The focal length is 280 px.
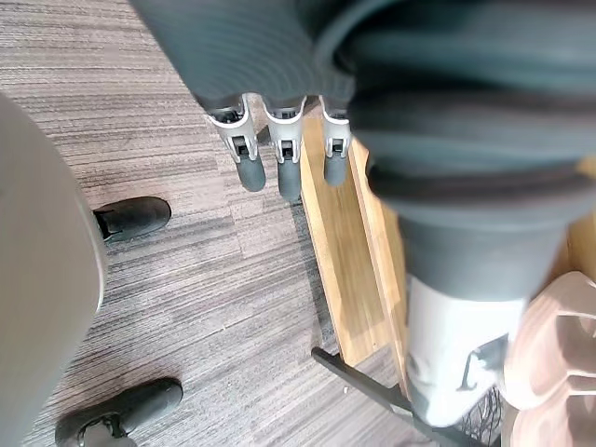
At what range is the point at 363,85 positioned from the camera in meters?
0.05

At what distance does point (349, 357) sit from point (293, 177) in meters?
0.57

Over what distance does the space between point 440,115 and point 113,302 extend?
592 millimetres

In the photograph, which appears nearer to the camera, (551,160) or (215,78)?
(551,160)

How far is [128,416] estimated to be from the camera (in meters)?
0.47

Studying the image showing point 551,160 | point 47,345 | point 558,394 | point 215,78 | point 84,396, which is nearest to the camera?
point 551,160

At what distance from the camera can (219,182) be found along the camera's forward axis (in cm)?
59.2

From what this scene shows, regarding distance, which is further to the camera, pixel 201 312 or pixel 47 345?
pixel 201 312

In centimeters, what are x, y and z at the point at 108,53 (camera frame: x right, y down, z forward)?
(-34.6, -31.2, 49.0)

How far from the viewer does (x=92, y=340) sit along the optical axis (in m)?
0.48

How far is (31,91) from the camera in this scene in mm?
436

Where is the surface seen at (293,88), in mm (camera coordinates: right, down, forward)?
(-3, -39, 76)

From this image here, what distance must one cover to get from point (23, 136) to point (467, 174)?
0.675ft

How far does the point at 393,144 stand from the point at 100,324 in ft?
1.95

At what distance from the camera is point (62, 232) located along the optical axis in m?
0.15

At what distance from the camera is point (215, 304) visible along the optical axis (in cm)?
58.6

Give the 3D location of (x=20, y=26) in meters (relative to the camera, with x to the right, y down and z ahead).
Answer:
(-0.449, -0.323, 0.427)

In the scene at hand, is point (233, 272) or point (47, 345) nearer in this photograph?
point (47, 345)

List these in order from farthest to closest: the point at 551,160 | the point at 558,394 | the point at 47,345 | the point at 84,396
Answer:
the point at 84,396
the point at 558,394
the point at 47,345
the point at 551,160

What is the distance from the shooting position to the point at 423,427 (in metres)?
0.43

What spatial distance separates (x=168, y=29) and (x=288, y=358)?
701 millimetres

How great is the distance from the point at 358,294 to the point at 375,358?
29.4cm

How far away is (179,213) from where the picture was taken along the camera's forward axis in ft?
1.81
